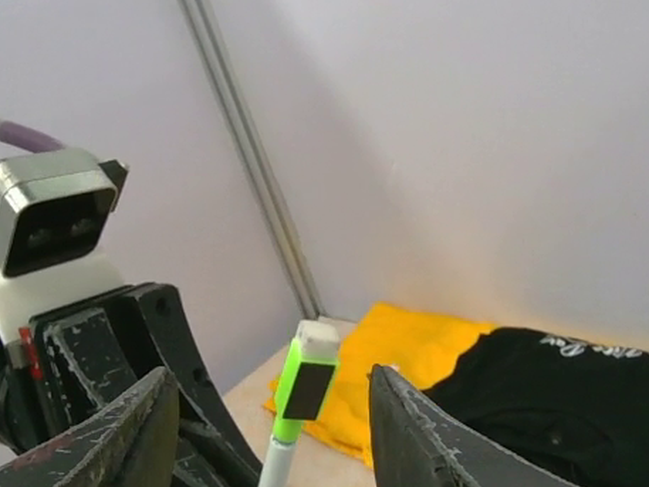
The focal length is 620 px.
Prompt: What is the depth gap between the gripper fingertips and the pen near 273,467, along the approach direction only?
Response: 6 millimeters

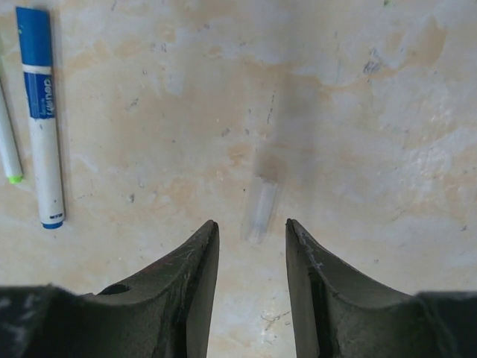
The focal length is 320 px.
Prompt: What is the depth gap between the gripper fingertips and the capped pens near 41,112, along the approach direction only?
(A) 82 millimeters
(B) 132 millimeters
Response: A

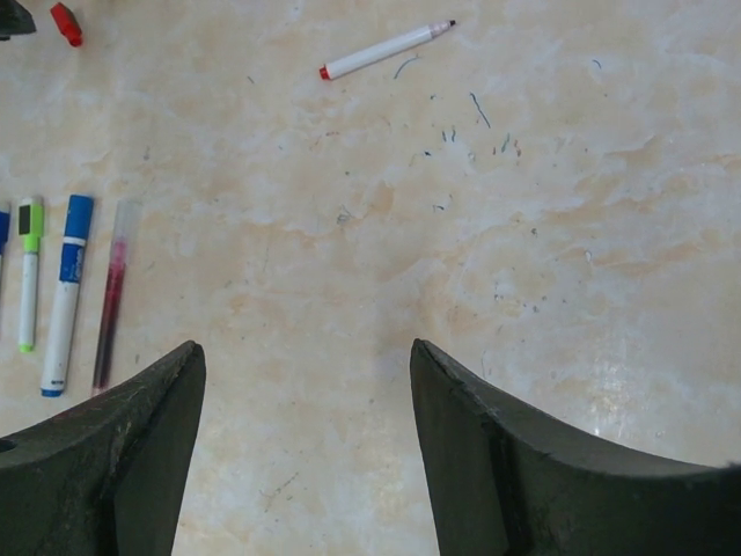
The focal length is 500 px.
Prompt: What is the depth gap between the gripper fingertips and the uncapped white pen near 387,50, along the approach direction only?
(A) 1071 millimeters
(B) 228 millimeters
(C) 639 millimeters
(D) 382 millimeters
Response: B

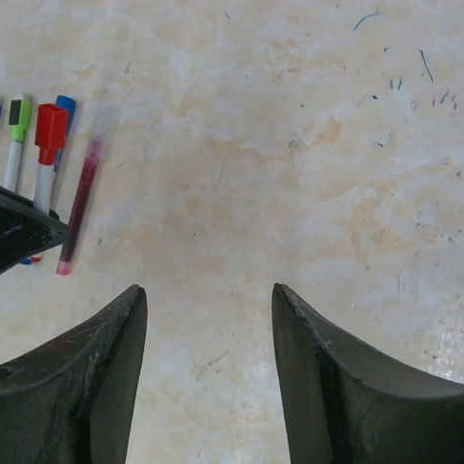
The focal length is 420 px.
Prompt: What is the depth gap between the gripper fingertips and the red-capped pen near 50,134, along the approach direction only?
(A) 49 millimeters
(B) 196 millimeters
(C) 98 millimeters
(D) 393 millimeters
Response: B

